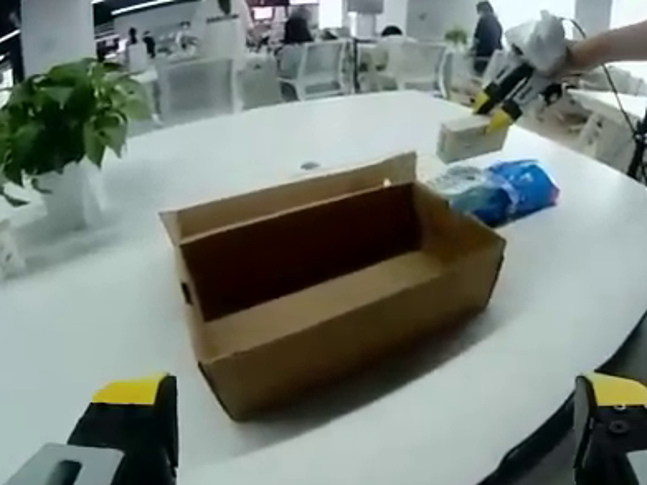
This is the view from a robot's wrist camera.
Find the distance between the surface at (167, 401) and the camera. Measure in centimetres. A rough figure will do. 9 cm.
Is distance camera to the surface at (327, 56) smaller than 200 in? Yes.
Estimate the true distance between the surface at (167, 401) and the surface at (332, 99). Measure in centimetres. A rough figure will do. 122 cm.
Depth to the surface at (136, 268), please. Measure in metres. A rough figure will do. 0.45 m.
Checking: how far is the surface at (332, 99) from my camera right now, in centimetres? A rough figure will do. 117 cm.
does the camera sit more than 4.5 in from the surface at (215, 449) Yes.
